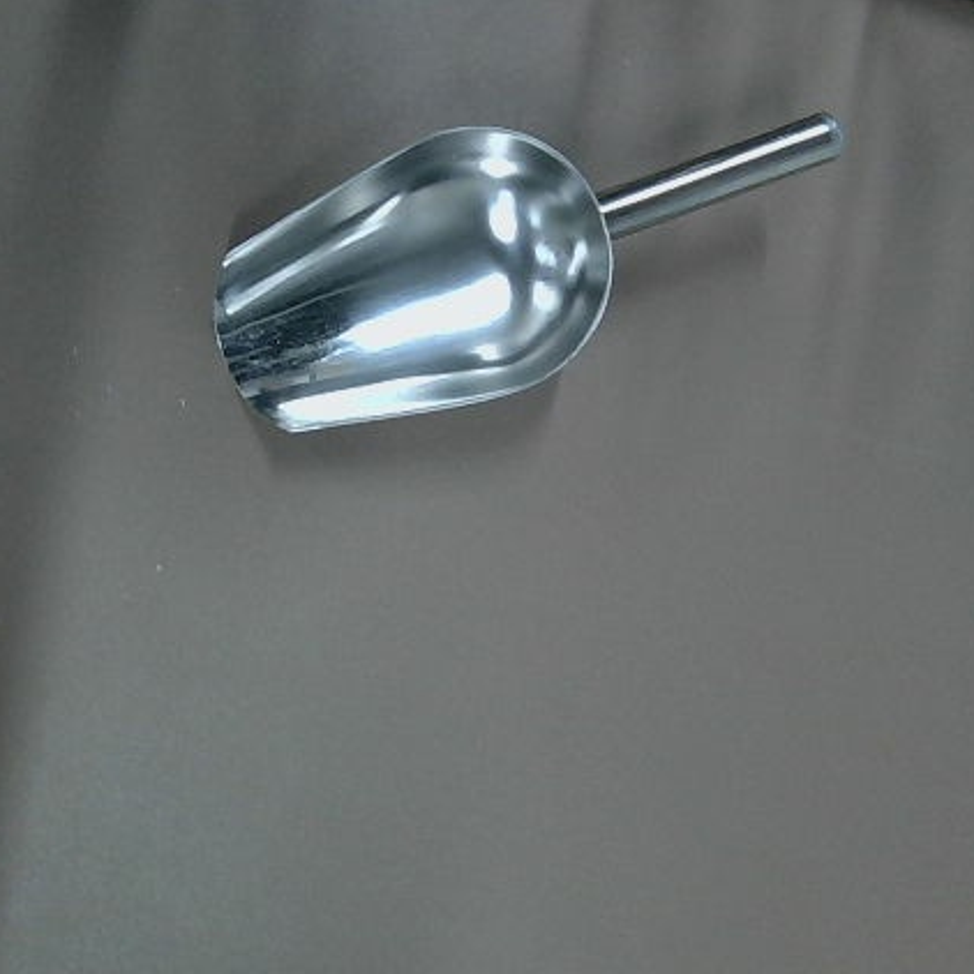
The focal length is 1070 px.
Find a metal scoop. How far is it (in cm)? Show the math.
Position in the image: (439, 282)
Edge pixels: (473, 128), (582, 345)
Span in pixels = √((582 - 473)² + (345 - 128)²) = 243 px
Real span ≈ 8.7 cm
Distance from the camera = focal length · real span / span in pixels = 1070 · 8.7 / 243 = 38.3 cm
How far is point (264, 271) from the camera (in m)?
0.392
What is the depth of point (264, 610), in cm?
41.0
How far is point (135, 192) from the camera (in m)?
0.403
